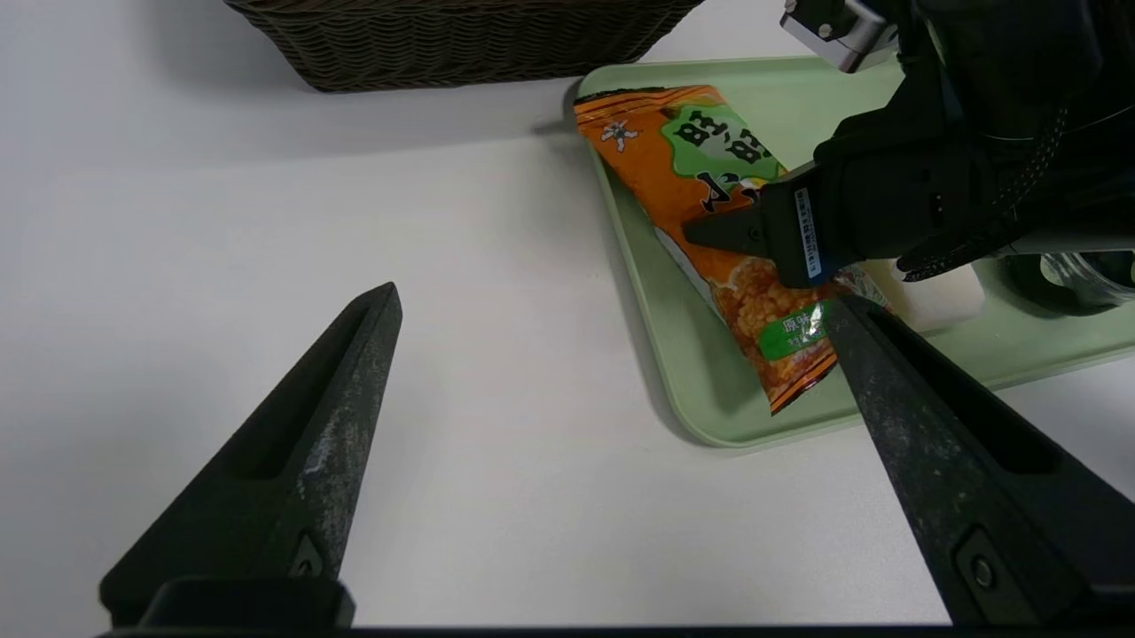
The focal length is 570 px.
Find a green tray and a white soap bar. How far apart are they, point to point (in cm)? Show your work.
Green tray: pixel (790, 94), depth: about 42.7 cm
White soap bar: pixel (935, 302), depth: about 33.6 cm
Gap in the image plane: about 16.8 cm
Depth gap = 42.7 - 33.6 = 9.1 cm
Total distance = sqrt(gap in the image plane^2 + depth gap^2) = sqrt(16.8^2 + 9.1^2) = 19.1 cm
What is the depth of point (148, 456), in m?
0.262
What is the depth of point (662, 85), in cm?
40.8
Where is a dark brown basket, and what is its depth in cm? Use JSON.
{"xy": [360, 45], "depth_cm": 31.4}
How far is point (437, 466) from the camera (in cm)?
28.1
